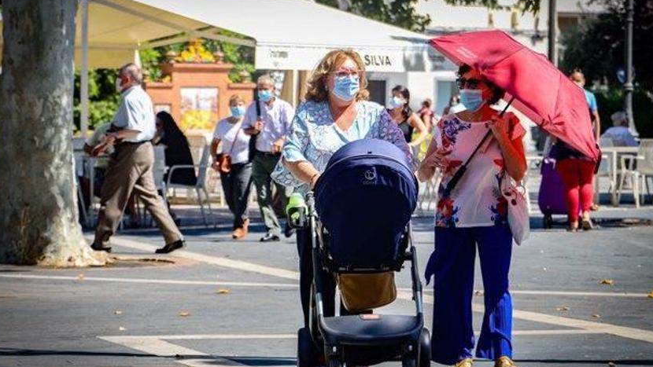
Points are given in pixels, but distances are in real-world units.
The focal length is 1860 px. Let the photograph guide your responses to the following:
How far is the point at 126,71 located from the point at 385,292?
10244mm

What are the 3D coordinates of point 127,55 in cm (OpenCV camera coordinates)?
(-328, -211, 3050)

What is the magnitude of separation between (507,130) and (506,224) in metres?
0.51

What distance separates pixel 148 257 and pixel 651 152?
12.5 m

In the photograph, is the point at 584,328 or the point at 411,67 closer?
the point at 584,328

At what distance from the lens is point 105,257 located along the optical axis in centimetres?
1747

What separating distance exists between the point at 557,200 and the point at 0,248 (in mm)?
8441

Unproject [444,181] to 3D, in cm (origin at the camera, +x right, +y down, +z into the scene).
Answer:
(65, -1, 1026)

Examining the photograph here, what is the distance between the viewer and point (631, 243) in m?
20.9

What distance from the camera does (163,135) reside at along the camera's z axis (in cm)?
2450

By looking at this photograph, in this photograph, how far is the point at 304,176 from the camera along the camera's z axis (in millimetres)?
9734

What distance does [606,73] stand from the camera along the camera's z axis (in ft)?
193

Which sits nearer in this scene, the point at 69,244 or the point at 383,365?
the point at 383,365

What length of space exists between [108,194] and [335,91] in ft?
30.2

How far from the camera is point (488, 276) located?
33.0ft

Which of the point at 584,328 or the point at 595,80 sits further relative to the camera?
the point at 595,80

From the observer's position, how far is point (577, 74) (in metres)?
22.8

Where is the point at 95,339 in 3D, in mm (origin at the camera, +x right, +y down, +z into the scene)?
(-1446, 976, 11633)

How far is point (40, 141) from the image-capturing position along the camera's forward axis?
672 inches

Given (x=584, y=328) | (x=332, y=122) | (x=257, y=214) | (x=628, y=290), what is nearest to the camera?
(x=332, y=122)

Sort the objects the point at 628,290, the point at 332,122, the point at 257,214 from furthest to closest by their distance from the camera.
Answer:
1. the point at 257,214
2. the point at 628,290
3. the point at 332,122

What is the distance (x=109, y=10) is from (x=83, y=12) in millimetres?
3503

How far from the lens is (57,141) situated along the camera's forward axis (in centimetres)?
1714
